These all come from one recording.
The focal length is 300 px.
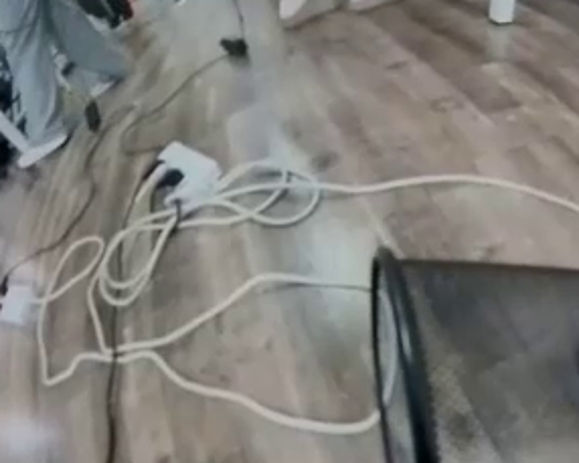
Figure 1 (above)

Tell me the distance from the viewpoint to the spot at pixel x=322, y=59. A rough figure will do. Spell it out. eight hundred eighty-seven millimetres
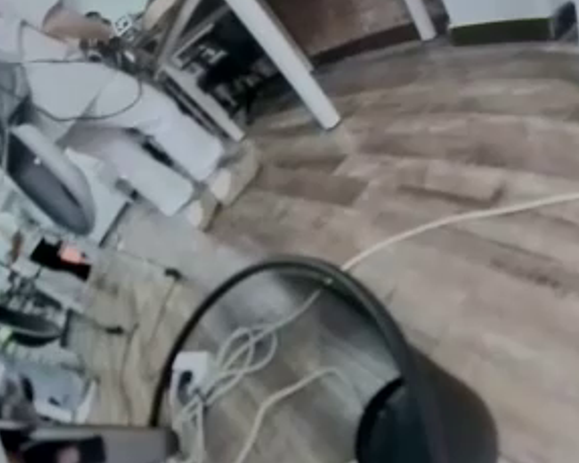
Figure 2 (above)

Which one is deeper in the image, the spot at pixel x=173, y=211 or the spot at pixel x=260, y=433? the spot at pixel x=173, y=211
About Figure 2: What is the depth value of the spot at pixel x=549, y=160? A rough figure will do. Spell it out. four hundred seventy-six millimetres
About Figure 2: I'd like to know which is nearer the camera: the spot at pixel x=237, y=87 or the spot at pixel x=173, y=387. the spot at pixel x=173, y=387
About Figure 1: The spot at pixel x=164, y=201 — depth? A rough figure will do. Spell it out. six hundred nineteen millimetres
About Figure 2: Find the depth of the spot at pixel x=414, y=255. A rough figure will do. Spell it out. five hundred fifty-eight millimetres
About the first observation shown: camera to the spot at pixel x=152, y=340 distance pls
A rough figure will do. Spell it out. five hundred thirteen millimetres
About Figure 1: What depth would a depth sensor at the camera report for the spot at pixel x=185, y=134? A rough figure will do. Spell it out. eight hundred ninety-one millimetres
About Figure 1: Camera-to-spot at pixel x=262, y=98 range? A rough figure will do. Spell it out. eight hundred forty-nine millimetres
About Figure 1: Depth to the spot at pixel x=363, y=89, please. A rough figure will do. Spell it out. seven hundred ten millimetres
